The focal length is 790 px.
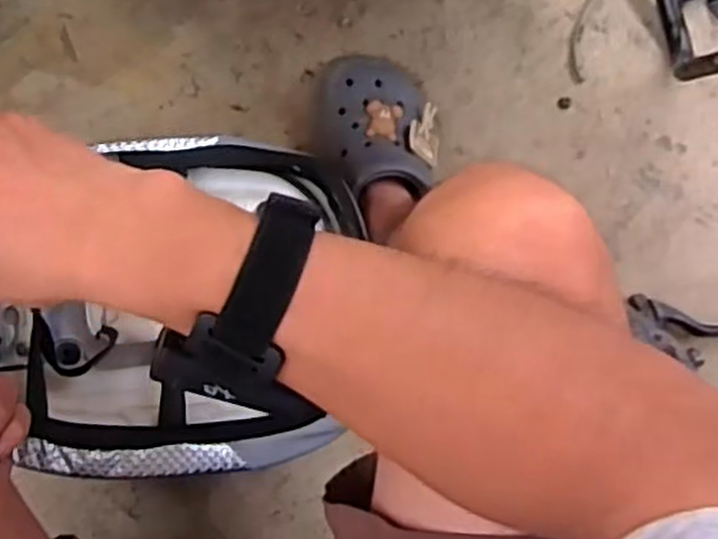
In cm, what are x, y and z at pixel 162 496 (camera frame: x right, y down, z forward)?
(-18.2, 20.9, 71.0)

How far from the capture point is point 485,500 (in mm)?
301

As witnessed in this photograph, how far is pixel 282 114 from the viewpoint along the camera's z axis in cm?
78.7

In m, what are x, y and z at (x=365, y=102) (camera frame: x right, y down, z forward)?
(0.000, -0.155, 0.749)

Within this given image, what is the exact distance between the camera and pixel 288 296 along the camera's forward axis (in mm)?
282

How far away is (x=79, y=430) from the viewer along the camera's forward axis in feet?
1.833

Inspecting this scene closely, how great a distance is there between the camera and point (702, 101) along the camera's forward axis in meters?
0.868

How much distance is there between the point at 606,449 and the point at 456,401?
0.046 metres

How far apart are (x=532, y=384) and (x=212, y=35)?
0.612 metres

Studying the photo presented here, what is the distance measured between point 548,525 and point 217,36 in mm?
620

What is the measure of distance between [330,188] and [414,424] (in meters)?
0.406

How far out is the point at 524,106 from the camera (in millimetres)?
839

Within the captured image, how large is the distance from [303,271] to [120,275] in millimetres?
67

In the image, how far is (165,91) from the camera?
2.492ft

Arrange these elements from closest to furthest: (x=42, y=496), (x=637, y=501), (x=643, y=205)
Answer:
(x=637, y=501), (x=42, y=496), (x=643, y=205)

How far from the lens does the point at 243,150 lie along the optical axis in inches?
26.10

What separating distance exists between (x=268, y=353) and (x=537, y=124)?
611mm

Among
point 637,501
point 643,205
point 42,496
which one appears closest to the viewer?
point 637,501

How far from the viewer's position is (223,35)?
78.5cm

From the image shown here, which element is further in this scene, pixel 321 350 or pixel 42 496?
pixel 42 496

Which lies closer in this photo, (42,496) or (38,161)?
(38,161)

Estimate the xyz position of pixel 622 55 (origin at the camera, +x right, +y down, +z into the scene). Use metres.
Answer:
(0.249, -0.213, 0.859)

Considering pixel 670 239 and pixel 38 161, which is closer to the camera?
pixel 38 161
